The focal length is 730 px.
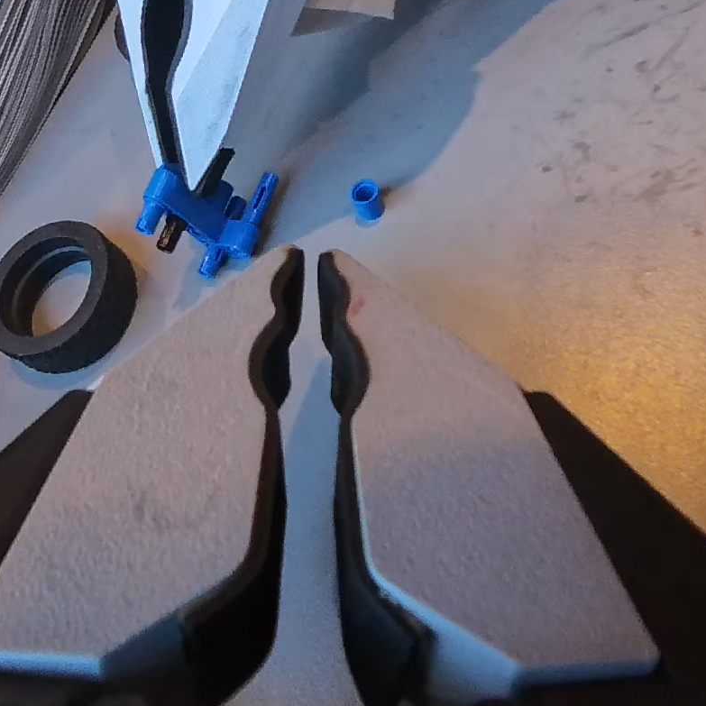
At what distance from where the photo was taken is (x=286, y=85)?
217 mm

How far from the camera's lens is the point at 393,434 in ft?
0.296

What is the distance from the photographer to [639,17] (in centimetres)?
18.9

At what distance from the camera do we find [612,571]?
75 mm

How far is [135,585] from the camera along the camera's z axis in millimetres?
71

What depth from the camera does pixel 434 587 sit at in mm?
72

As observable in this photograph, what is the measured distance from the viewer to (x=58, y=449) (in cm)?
8.5
